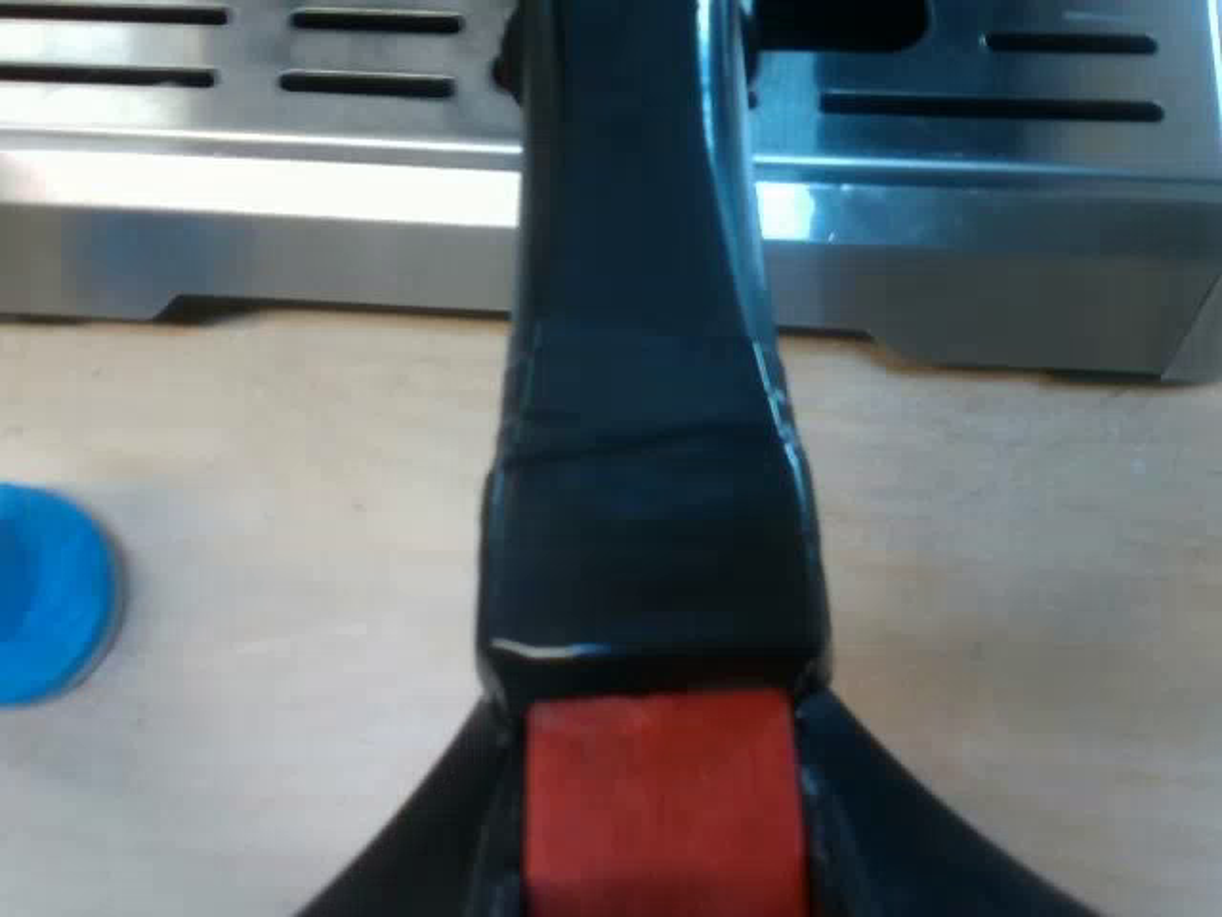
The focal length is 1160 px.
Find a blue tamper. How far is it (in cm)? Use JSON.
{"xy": [42, 593], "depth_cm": 25.0}
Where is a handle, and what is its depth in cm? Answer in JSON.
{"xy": [640, 383], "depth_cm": 9.3}
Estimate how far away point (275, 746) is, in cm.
25.6
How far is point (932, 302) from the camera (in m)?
0.24
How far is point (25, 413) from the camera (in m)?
0.28
